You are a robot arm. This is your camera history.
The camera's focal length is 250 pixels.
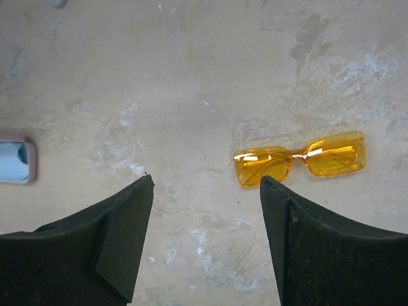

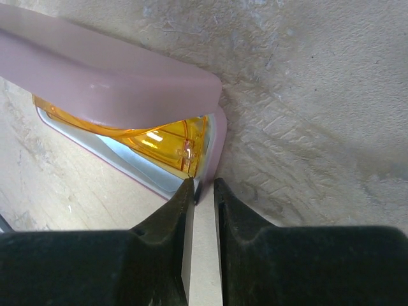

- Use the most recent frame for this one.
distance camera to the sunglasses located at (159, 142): 15.7 centimetres
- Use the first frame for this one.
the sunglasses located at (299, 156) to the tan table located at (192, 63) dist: 18.8 centimetres
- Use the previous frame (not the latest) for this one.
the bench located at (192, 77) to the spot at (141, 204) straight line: 25.0 centimetres
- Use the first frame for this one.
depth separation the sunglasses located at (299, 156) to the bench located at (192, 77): 5.8 centimetres
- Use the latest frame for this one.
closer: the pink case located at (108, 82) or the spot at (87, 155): The pink case located at (108, 82)
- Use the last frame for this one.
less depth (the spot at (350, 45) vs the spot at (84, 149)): The spot at (350, 45)
